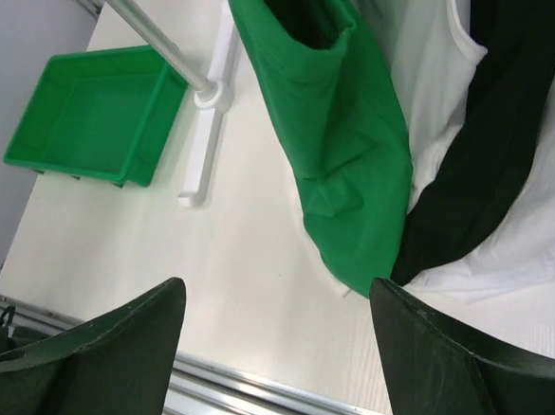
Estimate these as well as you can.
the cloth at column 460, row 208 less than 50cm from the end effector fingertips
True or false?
true

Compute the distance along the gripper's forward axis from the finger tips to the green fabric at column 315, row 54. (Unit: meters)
0.114

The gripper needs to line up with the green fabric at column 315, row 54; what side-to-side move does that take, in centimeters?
right 1.9

